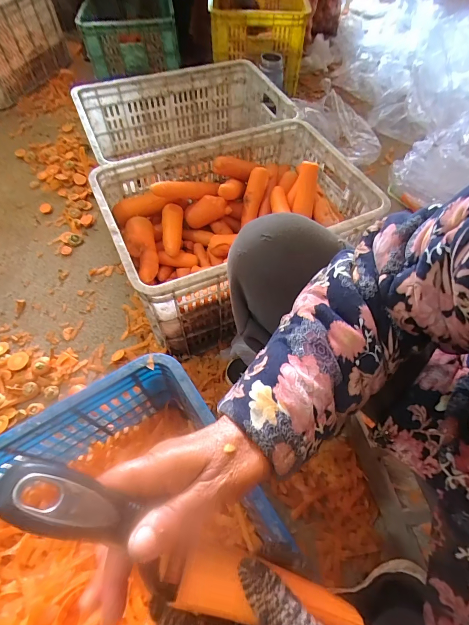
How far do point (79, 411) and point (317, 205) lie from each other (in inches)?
22.85

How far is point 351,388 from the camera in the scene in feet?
0.89

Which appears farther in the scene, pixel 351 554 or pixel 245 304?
pixel 351 554

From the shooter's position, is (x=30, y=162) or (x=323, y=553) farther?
(x=30, y=162)

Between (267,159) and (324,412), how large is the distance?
2.018 ft

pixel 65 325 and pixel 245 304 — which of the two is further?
pixel 65 325

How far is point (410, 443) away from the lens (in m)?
0.35

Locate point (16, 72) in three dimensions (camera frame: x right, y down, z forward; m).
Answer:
(-0.656, -0.722, 0.959)

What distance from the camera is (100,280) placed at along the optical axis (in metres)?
0.79

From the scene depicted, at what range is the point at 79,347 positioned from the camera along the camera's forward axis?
2.375 feet

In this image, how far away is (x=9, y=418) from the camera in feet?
2.07

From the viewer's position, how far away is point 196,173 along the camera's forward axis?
0.68 meters

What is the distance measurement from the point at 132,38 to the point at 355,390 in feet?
3.25

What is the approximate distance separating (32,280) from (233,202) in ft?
1.73

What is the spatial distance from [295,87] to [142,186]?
1.550ft

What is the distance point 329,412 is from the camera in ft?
0.83

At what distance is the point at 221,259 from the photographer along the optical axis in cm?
69.6

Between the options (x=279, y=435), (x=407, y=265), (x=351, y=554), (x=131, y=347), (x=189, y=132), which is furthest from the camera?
(x=189, y=132)

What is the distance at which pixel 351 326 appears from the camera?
0.27 m

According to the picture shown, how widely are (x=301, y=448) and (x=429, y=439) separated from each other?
193 mm

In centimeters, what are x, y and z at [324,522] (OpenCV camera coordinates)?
(16.3, 37.9, 57.8)

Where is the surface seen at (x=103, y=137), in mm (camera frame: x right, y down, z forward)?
(-321, -430, 783)

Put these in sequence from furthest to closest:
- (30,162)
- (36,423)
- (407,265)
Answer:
(30,162)
(36,423)
(407,265)
